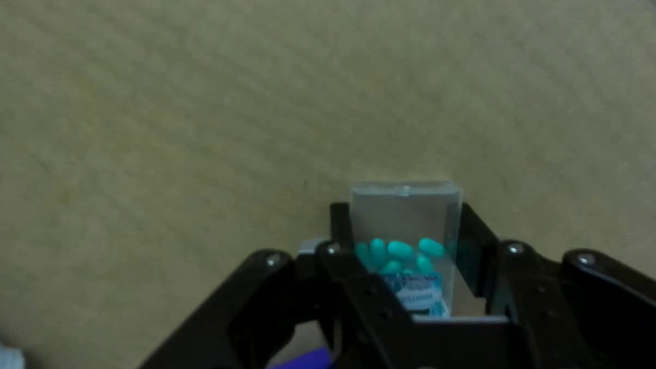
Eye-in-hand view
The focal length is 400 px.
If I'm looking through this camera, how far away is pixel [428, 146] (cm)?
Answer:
Somewhere near 16.1 cm.
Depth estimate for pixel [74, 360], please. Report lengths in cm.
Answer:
Roughly 20.0 cm from the viewpoint.
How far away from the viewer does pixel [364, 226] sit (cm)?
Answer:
Approximately 16.4 cm.
